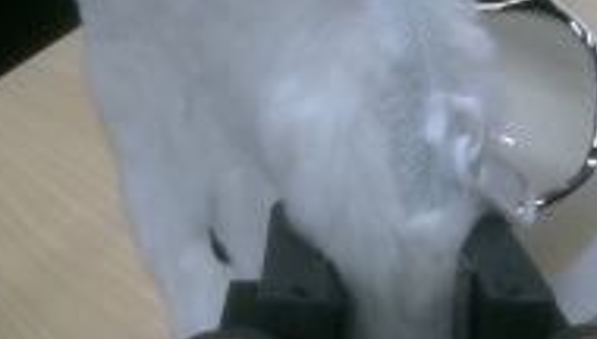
[request] Could you figure out which of pixel [42, 149] and pixel [32, 337] is farther away?
[reply] pixel [42, 149]
[request] the depth at pixel [315, 321] in inches? Just the number.
[reply] 3.0
[request] How far from the camera would you say pixel [441, 20] is in inches? Just the number.
[reply] 3.3
